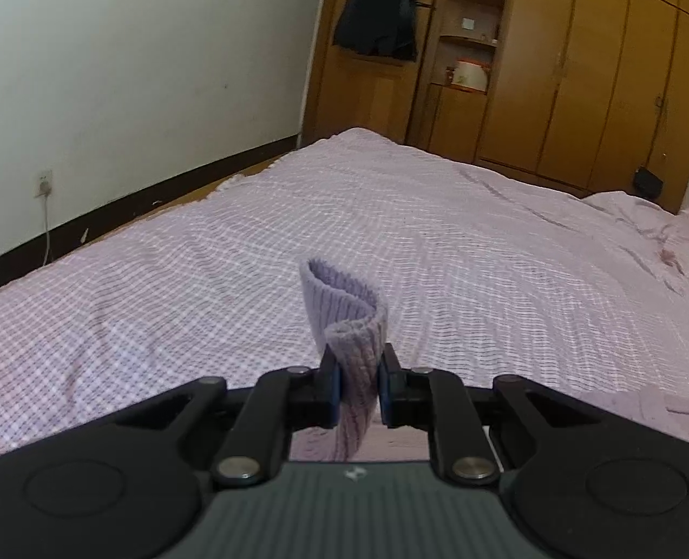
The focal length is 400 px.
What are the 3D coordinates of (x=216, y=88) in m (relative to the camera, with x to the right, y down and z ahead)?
(-0.769, -1.129, 2.129)

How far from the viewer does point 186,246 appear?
0.501 meters

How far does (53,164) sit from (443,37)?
2.876 metres

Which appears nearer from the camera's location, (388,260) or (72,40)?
(388,260)

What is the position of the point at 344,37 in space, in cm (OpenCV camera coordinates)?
(-0.8, -197.4, 288.6)

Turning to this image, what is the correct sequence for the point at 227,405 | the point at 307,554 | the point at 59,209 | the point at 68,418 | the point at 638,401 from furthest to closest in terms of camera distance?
the point at 59,209, the point at 638,401, the point at 68,418, the point at 227,405, the point at 307,554

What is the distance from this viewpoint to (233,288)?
0.439 m

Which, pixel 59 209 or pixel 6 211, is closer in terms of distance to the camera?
pixel 6 211

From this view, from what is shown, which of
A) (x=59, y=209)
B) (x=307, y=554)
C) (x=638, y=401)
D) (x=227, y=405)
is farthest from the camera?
(x=59, y=209)

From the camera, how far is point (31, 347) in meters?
0.282

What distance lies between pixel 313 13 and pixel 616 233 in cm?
294.5

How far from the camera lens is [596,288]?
64.3 cm

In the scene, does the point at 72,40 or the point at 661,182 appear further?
the point at 661,182

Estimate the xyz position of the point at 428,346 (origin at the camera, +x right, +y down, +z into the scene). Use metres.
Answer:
(0.089, 0.071, 0.422)

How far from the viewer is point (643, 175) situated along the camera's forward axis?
2.234 metres

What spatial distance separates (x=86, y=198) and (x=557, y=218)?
1.848 m

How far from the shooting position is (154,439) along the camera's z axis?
6.6 cm

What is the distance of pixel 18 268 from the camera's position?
126.3 centimetres

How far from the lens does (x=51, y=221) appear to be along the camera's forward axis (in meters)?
1.374

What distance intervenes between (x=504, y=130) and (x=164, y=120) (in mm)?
2222

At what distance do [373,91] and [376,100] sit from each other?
8.7 cm

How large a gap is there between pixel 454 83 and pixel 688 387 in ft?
9.060

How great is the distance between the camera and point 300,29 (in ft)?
9.007
